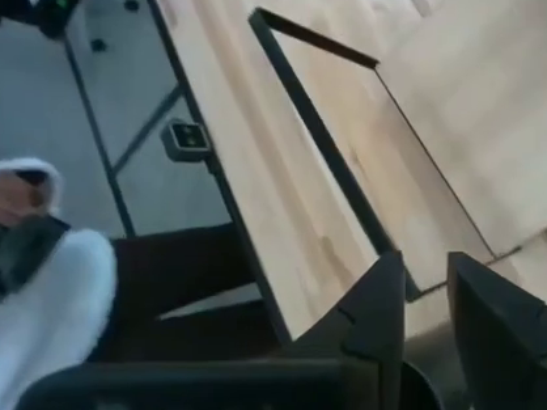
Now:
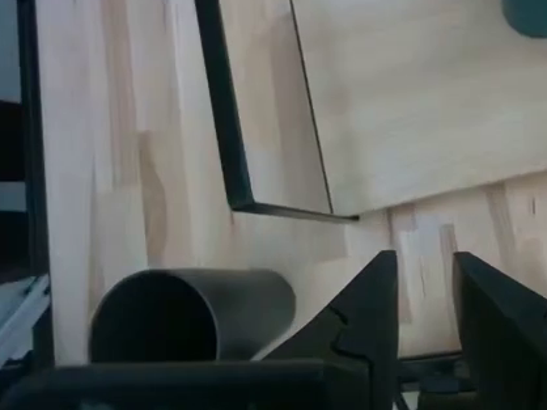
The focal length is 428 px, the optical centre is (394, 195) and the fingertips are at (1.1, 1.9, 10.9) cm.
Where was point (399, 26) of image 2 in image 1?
[486, 66]
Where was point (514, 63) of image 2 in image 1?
out of view
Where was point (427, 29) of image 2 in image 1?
[513, 55]
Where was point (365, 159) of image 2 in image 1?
[504, 196]
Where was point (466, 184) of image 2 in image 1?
out of view
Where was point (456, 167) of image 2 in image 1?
out of view
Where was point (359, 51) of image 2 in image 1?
[459, 105]
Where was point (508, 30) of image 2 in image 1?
out of view
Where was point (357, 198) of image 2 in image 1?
[511, 234]
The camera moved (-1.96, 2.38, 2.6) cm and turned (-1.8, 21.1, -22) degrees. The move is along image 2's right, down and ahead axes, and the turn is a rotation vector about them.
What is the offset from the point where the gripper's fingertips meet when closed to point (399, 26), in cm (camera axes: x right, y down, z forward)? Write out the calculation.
Match in image 1: (486, 66)
Lens distortion: small
Corrected for the turn = (486, 66) rotated by (1.8, -21.1, 22) degrees = (374, 69)
Parallax in y = 69 - 26 = 43 px
Pixels from centre = 69 - 195 = -126 px
Depth = (focal length * move down - pixels from centre * move ahead) / parallax = (428 * 2.38 - (-126) * 2.6) / 43 = (1018.64 - (-327.6)) / 43 = 1346.24 / 43 = 31.3 cm
Right of the camera = (x - centre x) * depth / focal length = (399 - 394) * 31.3 / 428 = 0.4 cm
Down from the camera = (y - centre y) * depth / focal length = (26 - 195) * 31.3 / 428 = -12.4 cm
Offset = (right, down, depth) - fingertips = (0.4, -12.4, 31.3) - (1.1, 1.9, 10.9) = (-0.7, -14.3, 20.4) cm
If I closed now, would that point be between the fingertips? no
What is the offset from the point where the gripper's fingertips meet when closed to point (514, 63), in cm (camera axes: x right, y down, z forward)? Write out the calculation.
Match in image 1: out of view, so can't triangulate
Depth by eye: about 29.7 cm
Right of the camera = (x - centre x) * depth / focal length = (514 - 394) * 29.7 / 428 = 8.3 cm
Down from the camera = (y - centre y) * depth / focal length = (63 - 195) * 29.7 / 428 = -9.2 cm
Offset = (right, down, depth) - fingertips = (8.3, -9.2, 29.7) - (1.1, 1.9, 10.9) = (7.2, -11.1, 18.8) cm
If I closed now, would that point be between the fingertips? no
